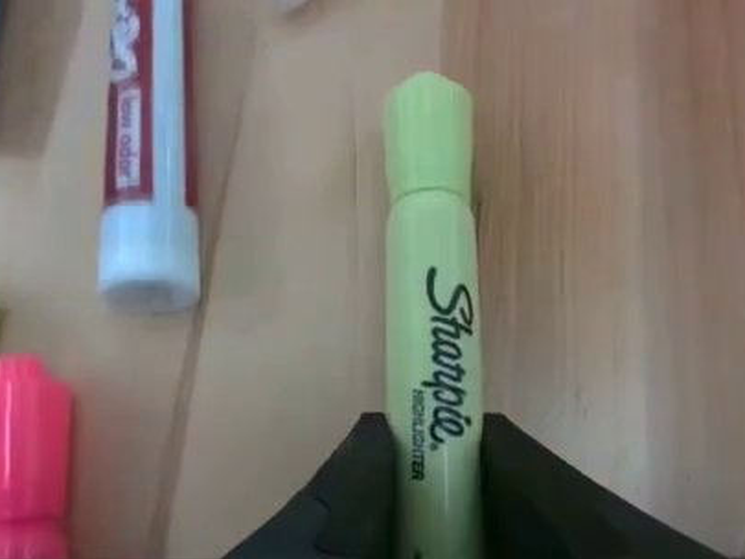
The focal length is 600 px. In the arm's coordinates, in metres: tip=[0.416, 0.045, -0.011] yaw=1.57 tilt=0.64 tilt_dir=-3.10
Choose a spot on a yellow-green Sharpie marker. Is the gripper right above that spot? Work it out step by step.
Yellow-green Sharpie marker: pixel (431, 315)
Going straight down, the gripper lands at: (434, 435)
Gap right in the image ≈ -0.001 m
Gap up in the image ≈ 0.017 m
Image right, in the arm's axes = (cos(yaw), sin(yaw)) = (cos(1.57), sin(1.57)) = (0.001, 1.000)
Image up, in the arm's axes = (-sin(yaw), cos(yaw)) = (-1.000, 0.001)
Move = gap right · image right + gap up · image up = -0.001 · (0.001, 1.000) + 0.017 · (-1.000, 0.001) = (-0.017, -0.001) m
Target = tip + move = (0.416, 0.045) + (-0.017, -0.001) = (0.399, 0.044) m
Distance to move = √((-0.017)² + (-0.001)²) = 0.017 m
Lined up (within 0.02 m)? 0.017 < 0.02, so yes
